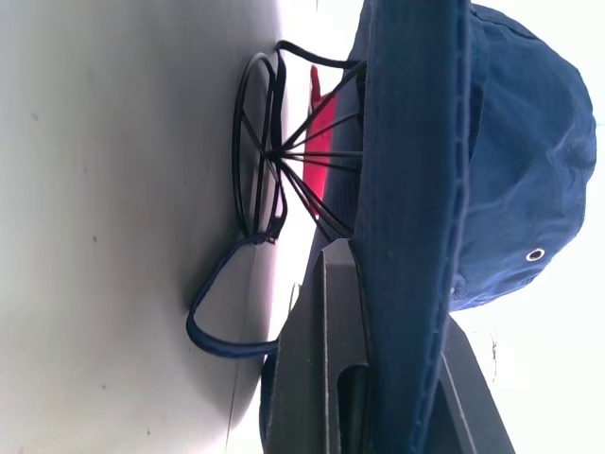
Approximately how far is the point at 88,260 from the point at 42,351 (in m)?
0.021

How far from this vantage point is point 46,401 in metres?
0.079

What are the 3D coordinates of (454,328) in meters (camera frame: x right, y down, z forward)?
(0.027, 0.018, 0.064)

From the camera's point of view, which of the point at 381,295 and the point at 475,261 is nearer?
the point at 381,295

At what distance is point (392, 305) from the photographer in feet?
0.201

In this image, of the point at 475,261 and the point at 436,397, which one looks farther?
the point at 475,261

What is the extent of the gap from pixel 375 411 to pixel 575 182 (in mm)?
163

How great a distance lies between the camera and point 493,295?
0.627 feet

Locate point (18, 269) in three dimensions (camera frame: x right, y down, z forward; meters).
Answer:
(-0.053, 0.008, 0.070)

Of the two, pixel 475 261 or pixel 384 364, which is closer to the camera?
pixel 384 364

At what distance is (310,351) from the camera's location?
62 mm

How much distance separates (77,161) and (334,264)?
0.191 ft

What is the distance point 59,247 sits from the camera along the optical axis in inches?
3.09

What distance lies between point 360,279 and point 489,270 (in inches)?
5.40

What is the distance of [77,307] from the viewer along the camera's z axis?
8.5 centimetres

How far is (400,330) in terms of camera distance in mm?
60

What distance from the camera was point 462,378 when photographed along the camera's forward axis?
0.060m

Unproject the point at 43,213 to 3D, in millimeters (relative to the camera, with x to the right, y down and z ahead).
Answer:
(-51, -3, 74)

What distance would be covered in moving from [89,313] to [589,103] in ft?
0.690

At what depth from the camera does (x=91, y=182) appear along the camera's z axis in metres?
0.081
